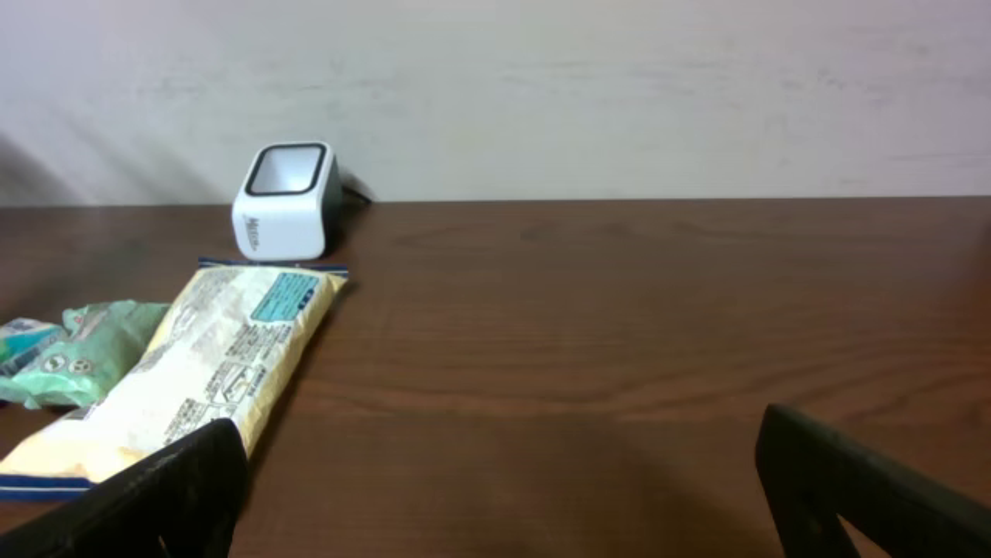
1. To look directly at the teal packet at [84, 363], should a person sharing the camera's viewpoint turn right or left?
left
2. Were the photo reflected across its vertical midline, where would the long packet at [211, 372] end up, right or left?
right
